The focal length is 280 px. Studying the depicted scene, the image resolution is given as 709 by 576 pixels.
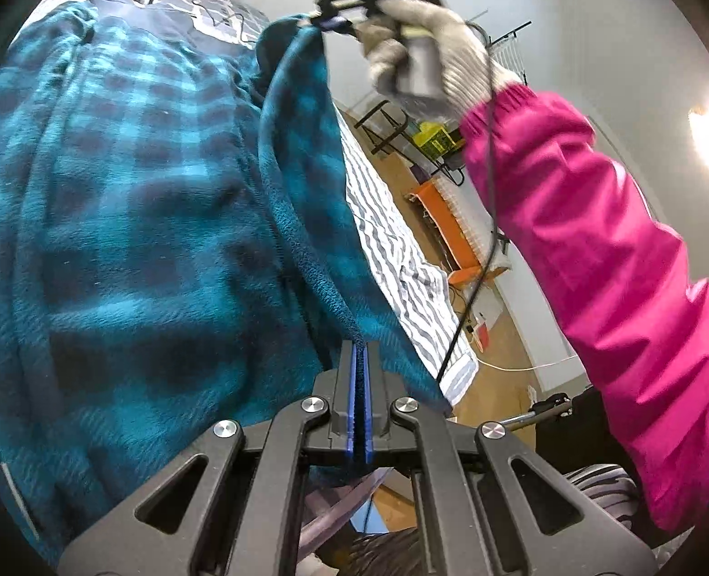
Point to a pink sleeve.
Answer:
(597, 245)

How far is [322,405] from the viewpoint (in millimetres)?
79

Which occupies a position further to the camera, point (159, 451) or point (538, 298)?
point (538, 298)

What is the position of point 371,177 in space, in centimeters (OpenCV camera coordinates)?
(2.8, -18.4, 44.2)

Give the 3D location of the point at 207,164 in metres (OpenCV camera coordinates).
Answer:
(-0.102, -0.084, 0.159)

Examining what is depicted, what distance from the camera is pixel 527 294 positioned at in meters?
2.95

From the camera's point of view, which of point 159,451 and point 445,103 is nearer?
point 159,451

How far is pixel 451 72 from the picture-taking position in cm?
14.9

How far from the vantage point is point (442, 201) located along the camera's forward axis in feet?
5.47

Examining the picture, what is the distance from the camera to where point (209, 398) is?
0.11m

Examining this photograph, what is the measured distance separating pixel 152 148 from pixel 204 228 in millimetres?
85

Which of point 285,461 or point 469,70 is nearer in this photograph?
point 285,461

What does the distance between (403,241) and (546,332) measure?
11.173ft

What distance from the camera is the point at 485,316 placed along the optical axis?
205.5 cm

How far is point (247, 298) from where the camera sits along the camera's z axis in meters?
0.14

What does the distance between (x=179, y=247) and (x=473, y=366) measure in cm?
40.4

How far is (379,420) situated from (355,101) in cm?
246.1

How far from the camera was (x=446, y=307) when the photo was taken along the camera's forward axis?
0.41m
